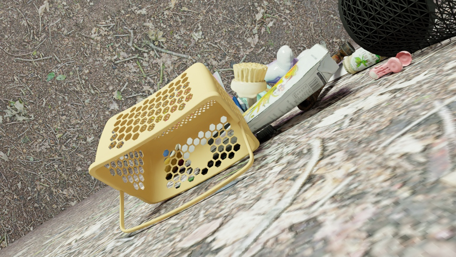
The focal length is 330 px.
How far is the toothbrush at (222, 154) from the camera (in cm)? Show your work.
Opposite edges: (166, 186), (273, 127)
Physical size across the view ≈ 18.9 cm
Size in the image = √((273 − 166)² + (186 − 127)²) = 122 px
Depth = focal length × physical size / size in the image = 330 × 18.9 / 122 = 51.1 cm
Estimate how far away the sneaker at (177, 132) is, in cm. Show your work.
Opposite edges: (177, 78), (177, 189)
Physical size across the view ≈ 23.9 cm
Size in the image = 189 − 78 = 111 px
Depth = focal length × physical size / size in the image = 330 × 23.9 / 111 = 71.1 cm
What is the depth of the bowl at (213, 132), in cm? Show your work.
Opposite edges: (175, 145), (240, 145)
Physical size across the view ≈ 11.8 cm
Size in the image = 240 − 175 = 65 px
Depth = focal length × physical size / size in the image = 330 × 11.8 / 65 = 59.9 cm
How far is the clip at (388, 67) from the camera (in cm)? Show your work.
Opposite edges: (371, 78), (410, 54)
Physical size across the view ≈ 6.3 cm
Size in the image = √((410 − 371)² + (78 − 54)²) = 46 px
Depth = focal length × physical size / size in the image = 330 × 6.3 / 46 = 45.2 cm
